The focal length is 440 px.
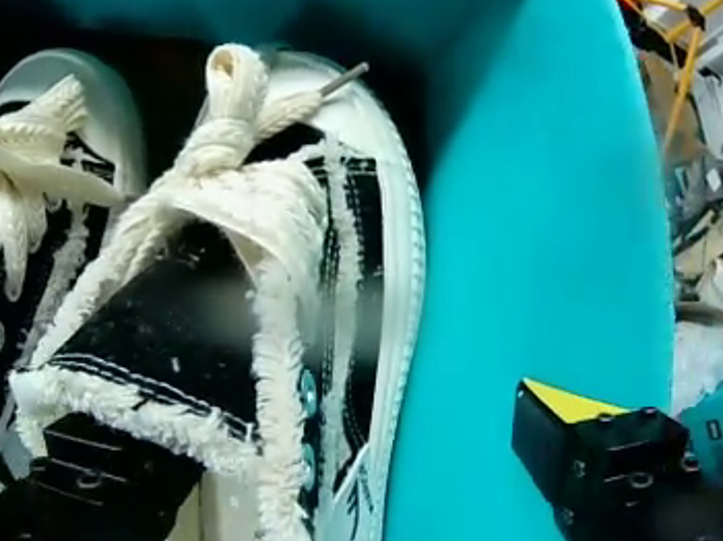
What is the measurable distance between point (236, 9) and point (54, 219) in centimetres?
13.9

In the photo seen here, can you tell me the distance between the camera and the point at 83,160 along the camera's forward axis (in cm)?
14.8

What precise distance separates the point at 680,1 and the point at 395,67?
2009mm

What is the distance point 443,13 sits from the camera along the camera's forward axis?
0.596 ft

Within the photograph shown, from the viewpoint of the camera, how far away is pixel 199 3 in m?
0.184

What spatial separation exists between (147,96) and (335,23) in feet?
0.356

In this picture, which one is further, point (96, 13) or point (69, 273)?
point (96, 13)

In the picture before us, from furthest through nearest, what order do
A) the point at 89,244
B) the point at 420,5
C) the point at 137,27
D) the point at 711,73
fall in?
the point at 711,73, the point at 137,27, the point at 420,5, the point at 89,244

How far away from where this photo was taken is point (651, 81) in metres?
1.368

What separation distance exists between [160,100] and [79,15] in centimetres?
8.2

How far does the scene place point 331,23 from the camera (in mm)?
197

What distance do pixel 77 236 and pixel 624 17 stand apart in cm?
219.7

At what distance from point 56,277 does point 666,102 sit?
1953mm

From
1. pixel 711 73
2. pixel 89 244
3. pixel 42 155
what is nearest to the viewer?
pixel 42 155

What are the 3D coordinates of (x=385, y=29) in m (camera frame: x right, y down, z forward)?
(0.012, -0.123, 0.199)

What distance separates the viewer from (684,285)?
1.113 m

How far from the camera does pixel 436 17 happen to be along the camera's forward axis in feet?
0.606

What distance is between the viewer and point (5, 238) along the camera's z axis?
0.110 metres

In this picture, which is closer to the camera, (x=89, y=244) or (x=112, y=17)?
(x=89, y=244)

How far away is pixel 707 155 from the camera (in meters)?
1.041

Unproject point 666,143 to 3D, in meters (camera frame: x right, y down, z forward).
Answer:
(1.176, -0.467, 1.330)

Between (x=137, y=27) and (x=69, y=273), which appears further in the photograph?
(x=137, y=27)

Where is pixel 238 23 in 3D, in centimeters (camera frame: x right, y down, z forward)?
(-6.7, -13.1, 20.0)
